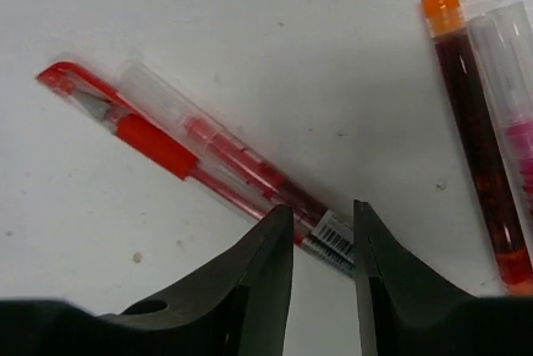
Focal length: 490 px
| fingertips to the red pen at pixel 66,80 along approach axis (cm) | 4.9 |
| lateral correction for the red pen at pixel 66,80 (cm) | left 9.2 |
